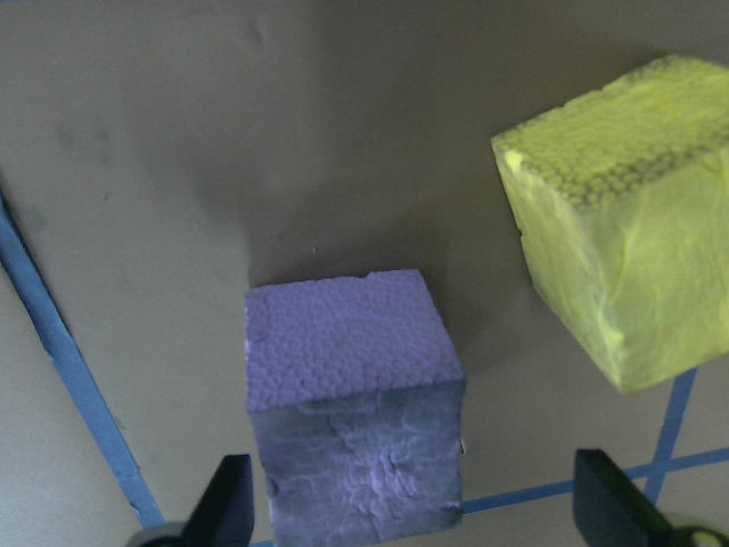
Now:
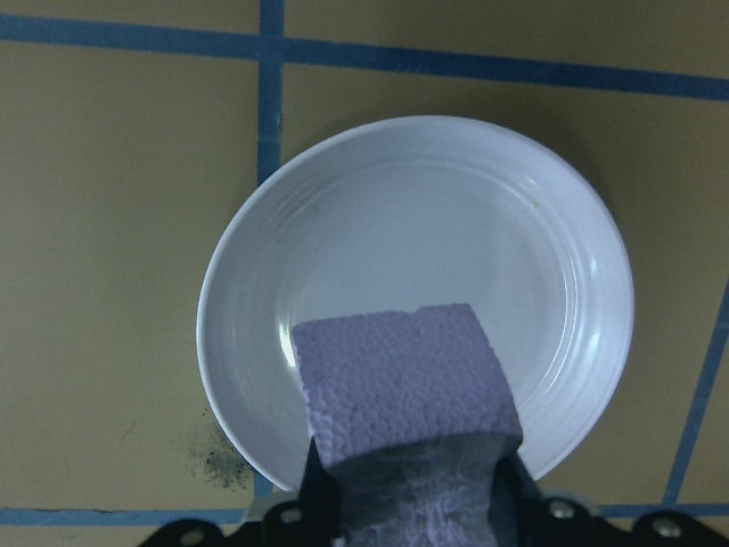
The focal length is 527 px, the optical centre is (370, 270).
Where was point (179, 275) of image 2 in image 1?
out of view
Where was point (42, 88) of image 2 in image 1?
out of view
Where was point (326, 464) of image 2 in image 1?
on the gripper
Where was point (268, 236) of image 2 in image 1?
out of view
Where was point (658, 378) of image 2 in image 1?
out of view
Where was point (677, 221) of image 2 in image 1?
out of view
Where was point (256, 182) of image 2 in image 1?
out of view
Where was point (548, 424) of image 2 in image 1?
out of view
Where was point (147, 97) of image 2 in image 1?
out of view
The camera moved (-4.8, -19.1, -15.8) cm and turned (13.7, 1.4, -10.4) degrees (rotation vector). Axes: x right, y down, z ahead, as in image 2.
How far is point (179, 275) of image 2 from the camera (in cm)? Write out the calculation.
In image 1: out of view, so can't triangulate
Estimated depth ≈ 24.7 cm
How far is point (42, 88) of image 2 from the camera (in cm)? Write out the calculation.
In image 1: out of view, so can't triangulate
Estimated depth ≈ 21.8 cm
